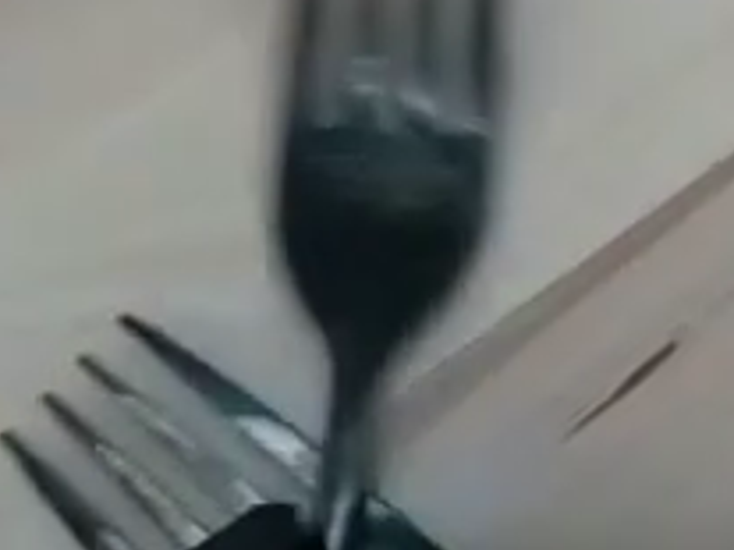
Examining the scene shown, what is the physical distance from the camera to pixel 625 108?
9.7 cm

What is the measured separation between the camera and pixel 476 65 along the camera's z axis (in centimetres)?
9.9

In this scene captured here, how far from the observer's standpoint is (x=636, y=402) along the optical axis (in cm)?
9.0

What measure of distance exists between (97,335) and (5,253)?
0.037ft

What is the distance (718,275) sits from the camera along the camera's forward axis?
9.2 centimetres

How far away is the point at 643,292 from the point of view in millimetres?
93

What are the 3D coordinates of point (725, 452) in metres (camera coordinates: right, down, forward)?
(0.028, 0.014, 0.088)

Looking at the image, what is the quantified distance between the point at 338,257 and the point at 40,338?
0.026 metres

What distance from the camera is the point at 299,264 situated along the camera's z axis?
0.096m

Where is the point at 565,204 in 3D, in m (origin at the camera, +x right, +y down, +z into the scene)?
(0.017, -0.006, 0.095)

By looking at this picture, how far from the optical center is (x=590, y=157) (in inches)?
3.78

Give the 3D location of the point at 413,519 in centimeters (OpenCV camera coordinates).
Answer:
(0.4, 1.9, 9.0)

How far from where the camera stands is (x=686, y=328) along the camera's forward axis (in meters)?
0.091

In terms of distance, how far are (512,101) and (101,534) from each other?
0.161 ft

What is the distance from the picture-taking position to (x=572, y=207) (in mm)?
95

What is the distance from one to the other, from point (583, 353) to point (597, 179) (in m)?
0.015

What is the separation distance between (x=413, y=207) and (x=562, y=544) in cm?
3.0

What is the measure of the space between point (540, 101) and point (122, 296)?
39mm
